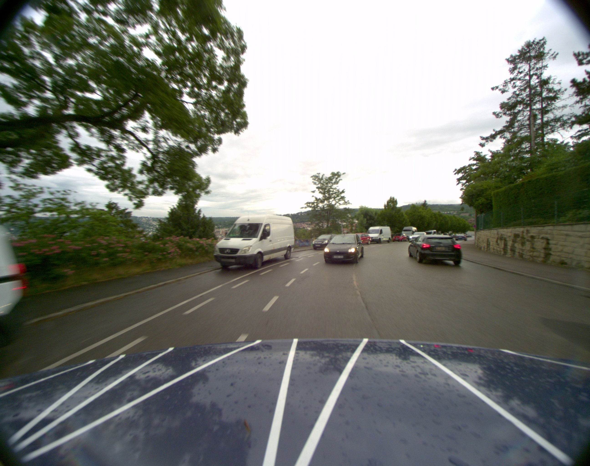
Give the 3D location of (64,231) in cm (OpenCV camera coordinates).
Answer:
(-1918, -33, 1712)

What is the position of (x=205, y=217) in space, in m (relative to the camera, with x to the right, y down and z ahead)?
(-9.22, -1.78, 21.02)

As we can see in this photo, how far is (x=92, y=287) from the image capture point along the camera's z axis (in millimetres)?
6466

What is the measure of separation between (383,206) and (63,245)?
41.1 meters

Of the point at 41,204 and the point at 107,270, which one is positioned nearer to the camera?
the point at 107,270

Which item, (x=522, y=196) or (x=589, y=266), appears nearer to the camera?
(x=589, y=266)

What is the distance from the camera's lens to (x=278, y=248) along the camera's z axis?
1118cm

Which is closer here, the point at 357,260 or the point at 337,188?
the point at 357,260

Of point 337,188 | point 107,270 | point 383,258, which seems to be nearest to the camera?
point 107,270

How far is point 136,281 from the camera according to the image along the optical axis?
290 inches

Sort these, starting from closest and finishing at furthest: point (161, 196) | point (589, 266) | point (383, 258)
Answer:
point (589, 266), point (161, 196), point (383, 258)

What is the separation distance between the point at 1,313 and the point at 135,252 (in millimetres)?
7314

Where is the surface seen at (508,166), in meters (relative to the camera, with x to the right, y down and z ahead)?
(21.33, -6.93, 20.85)

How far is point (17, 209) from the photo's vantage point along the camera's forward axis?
17178mm

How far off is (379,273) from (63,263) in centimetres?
1032

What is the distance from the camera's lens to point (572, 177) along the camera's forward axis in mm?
8807

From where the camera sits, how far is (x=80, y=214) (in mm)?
18307

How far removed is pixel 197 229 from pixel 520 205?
24.9m

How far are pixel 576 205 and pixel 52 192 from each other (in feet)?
117

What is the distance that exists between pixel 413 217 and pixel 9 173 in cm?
5714

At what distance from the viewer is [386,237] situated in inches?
1184

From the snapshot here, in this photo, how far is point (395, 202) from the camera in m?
38.5

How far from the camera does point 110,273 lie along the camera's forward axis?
7.29 metres
